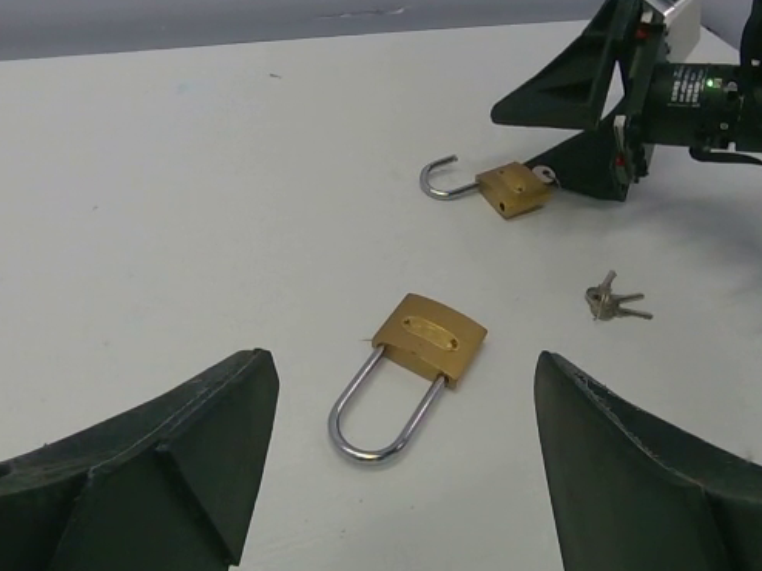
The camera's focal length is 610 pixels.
**Question:** is the brass padlock at x=426, y=335 over 92 millimetres wide
**Answer:** No.

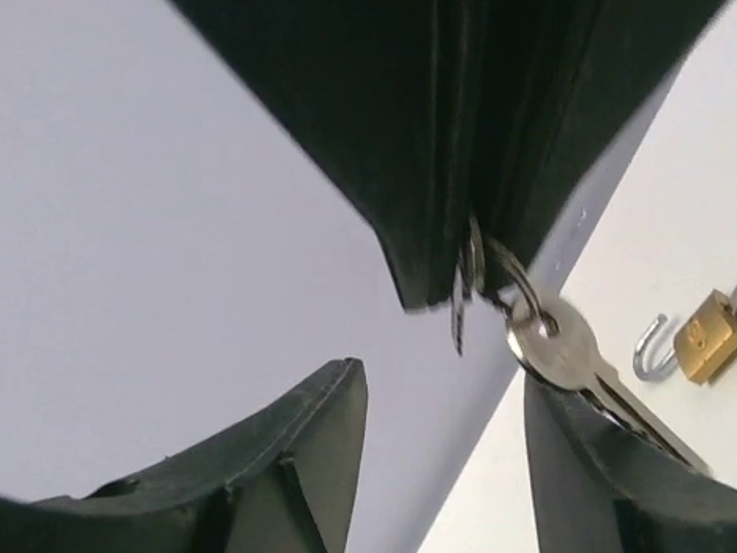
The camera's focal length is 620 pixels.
**Question:** is the square brass padlock at x=712, y=338 over 30 millimetres wide
**Answer:** Yes.

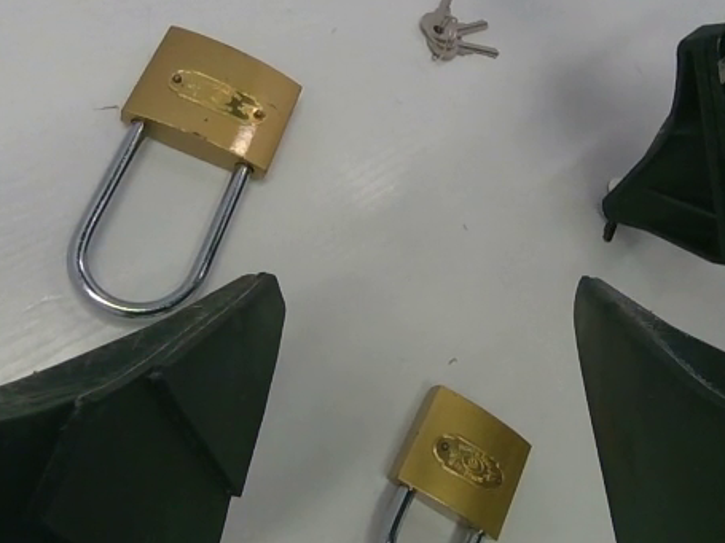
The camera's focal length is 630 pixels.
**Question:** is the padlock at x=209, y=101 over 20 millimetres wide
**Answer:** Yes.

